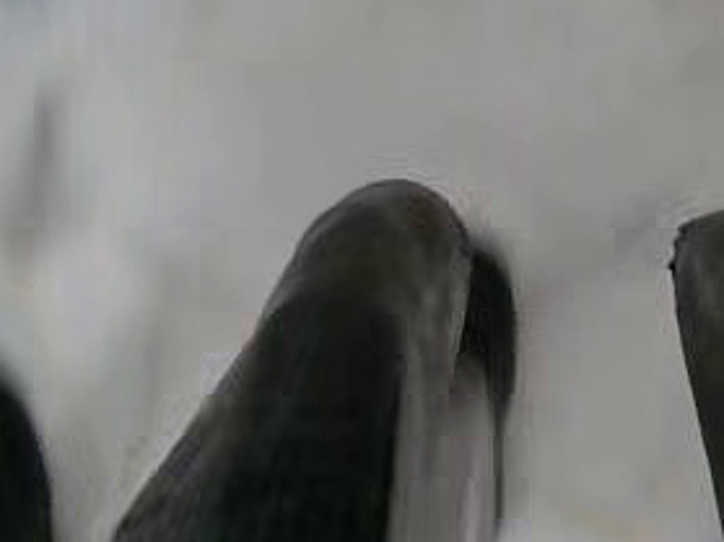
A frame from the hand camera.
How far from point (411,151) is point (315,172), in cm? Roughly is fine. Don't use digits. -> Six centimetres.
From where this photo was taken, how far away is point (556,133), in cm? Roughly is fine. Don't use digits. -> Sixty-three centimetres.
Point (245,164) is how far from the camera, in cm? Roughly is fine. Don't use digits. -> Sixty-seven centimetres.
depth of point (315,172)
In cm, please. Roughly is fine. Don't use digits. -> Sixty-six centimetres.
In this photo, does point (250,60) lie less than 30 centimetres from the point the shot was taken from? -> No.
